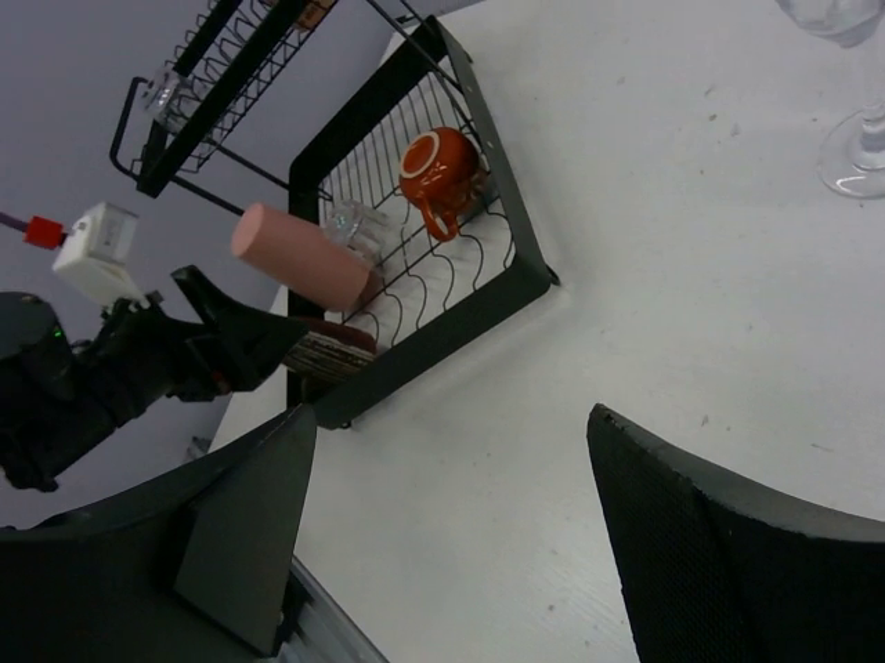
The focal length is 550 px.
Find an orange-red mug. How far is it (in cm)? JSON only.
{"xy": [444, 176], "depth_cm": 48.9}
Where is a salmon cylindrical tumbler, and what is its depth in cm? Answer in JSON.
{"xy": [278, 242], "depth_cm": 53.9}
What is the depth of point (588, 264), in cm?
43.6
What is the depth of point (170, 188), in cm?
70.7
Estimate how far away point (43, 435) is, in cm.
32.5
